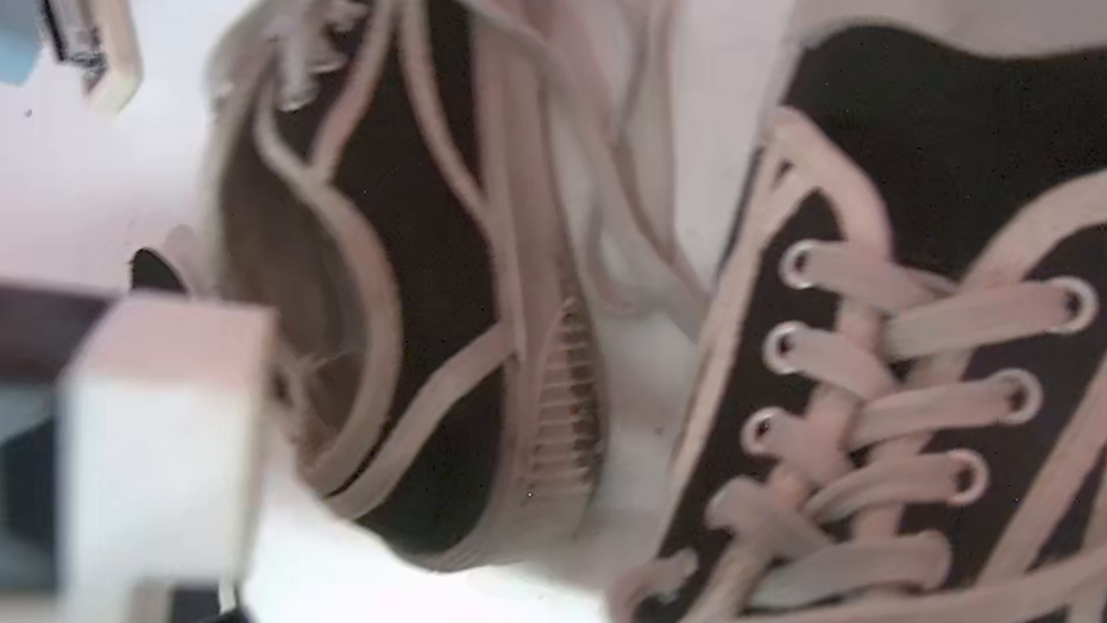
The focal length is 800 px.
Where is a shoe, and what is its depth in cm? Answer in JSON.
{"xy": [375, 158], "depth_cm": 19.4}
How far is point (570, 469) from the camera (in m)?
0.236
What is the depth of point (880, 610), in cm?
11.8
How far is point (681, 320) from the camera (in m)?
0.222
